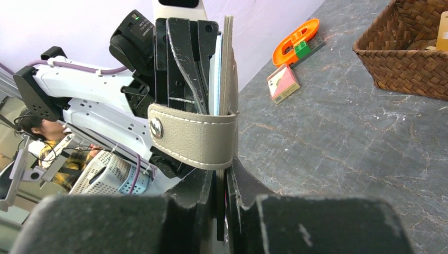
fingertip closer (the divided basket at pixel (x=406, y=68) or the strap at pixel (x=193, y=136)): the strap
